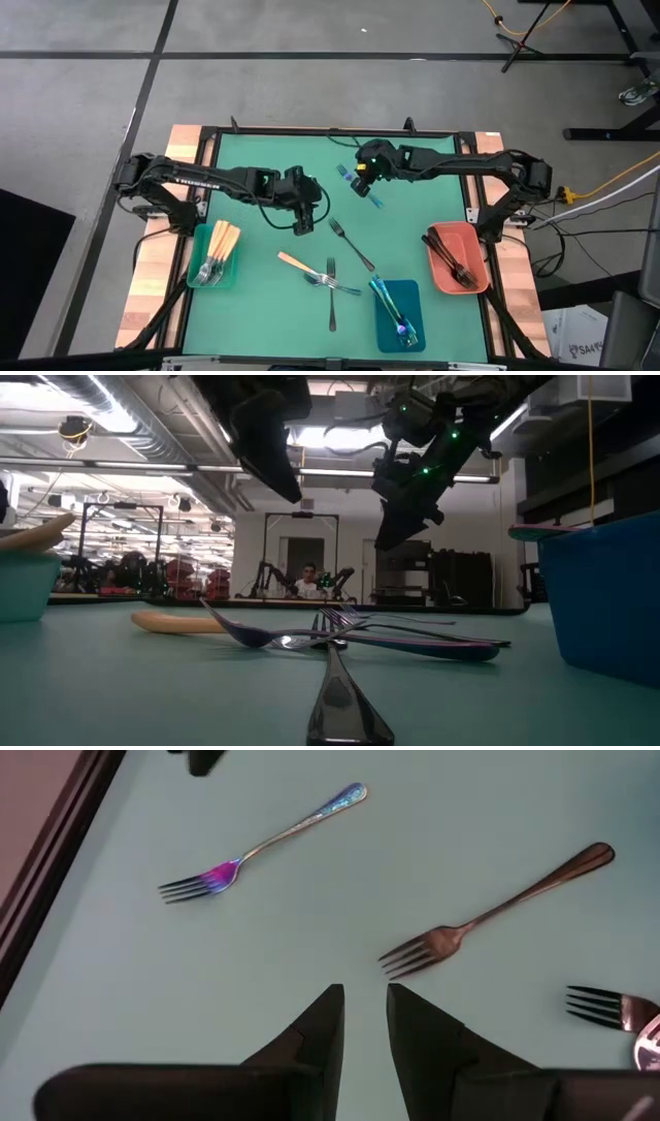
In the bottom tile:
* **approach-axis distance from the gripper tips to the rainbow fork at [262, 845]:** 22.3 cm.
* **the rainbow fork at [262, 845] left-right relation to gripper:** Left.
